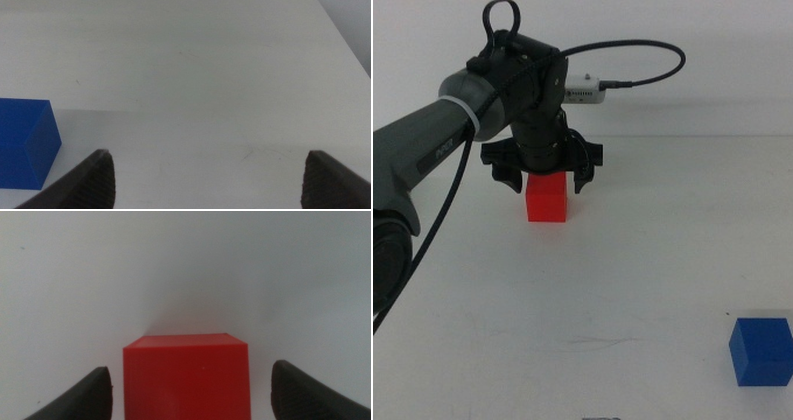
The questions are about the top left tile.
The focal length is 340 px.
Q: lateral offset of the blue cube @ column 9, row 143 from the end effector's fingertips. Use millimeters.

left: 136 mm

Please tell me the depth of the blue cube @ column 9, row 143 as seen from the camera. Use millimeters.

238 mm

